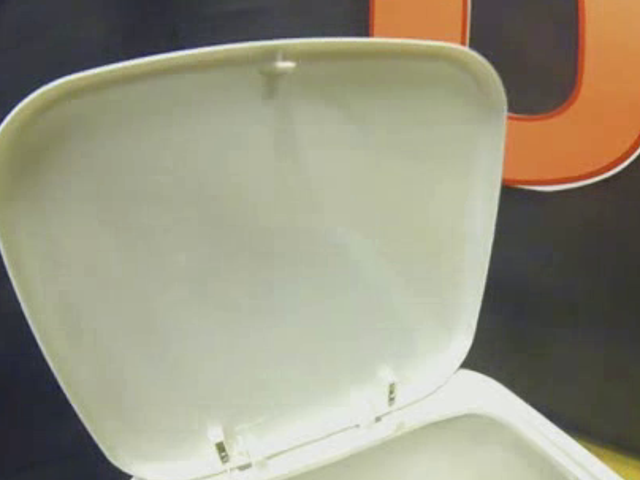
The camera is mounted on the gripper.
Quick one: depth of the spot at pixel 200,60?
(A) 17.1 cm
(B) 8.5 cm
A

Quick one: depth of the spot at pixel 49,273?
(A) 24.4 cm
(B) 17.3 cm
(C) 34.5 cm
B

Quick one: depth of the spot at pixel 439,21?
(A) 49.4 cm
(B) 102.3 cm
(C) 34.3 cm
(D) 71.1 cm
A

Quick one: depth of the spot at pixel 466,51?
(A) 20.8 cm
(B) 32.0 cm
A

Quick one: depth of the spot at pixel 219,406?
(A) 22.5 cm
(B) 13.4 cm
A

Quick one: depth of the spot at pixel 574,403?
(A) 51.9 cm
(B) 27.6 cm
A

